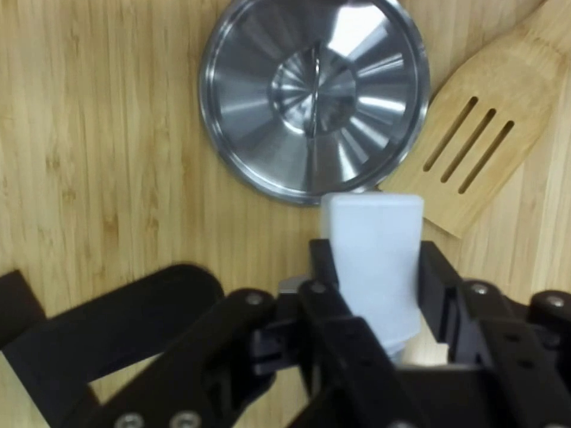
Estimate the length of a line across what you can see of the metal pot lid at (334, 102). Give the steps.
True size ~ 12.3 cm
Opposite edges: (198, 102), (429, 102)
Apparent size = 429 - 198 = 231 px
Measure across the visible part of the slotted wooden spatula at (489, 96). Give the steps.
True size ~ 5.7 cm
Opposite edges: (456, 71), (541, 136)
Apparent size = sqrt((541 - 456)**2 + (136 - 71)**2) = 107 px
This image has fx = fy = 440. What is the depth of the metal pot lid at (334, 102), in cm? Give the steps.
Distance from the camera = focal length * true size / apparent size = 440 * 12.3 / 231 = 23.4 cm
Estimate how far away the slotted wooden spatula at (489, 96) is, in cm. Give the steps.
Distance from the camera = focal length * true size / apparent size = 440 * 5.7 / 107 = 23.4 cm
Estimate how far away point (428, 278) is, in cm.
15.5
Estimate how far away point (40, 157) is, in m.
0.250
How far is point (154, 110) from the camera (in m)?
0.242
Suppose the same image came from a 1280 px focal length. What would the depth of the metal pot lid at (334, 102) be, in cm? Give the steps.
Distance from the camera = focal length * true size / apparent size = 1280 * 12.3 / 231 = 68.2 cm
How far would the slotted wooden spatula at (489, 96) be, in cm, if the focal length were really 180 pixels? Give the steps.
Distance from the camera = focal length * true size / apparent size = 180 * 5.7 / 107 = 9.6 cm
